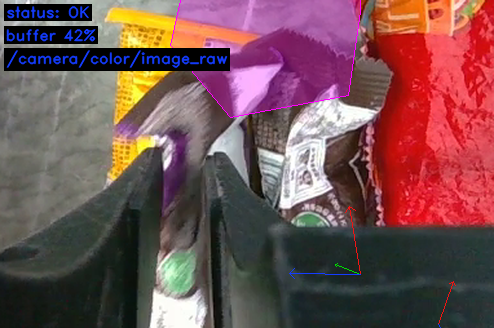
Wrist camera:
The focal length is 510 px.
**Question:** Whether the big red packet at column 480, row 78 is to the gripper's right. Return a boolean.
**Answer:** True

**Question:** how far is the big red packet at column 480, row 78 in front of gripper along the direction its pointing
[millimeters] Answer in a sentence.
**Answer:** Ignoring sideways offset, the big red packet at column 480, row 78 is ahead of the fingertips along the gripper's pointing direction by 13 millimeters.

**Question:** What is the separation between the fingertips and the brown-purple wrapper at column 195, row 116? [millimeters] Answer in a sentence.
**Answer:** From the end effector fingertips to the brown-purple wrapper at column 195, row 116 it is 14 millimeters.

